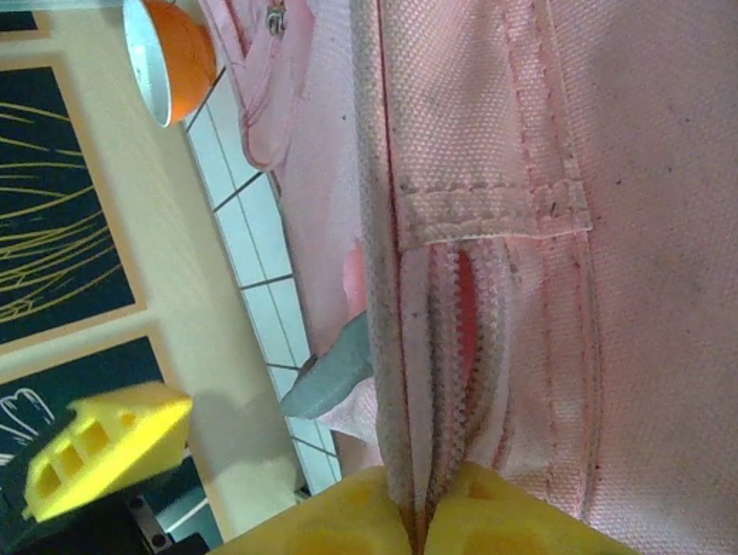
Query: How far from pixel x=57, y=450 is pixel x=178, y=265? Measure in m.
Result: 0.576
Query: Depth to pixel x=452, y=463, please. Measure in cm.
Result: 7.7
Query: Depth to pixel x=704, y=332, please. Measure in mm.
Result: 96
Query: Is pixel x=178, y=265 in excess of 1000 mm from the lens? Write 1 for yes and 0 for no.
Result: 0
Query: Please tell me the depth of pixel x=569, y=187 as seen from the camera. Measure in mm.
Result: 103
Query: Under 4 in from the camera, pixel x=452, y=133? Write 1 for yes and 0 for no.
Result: 1
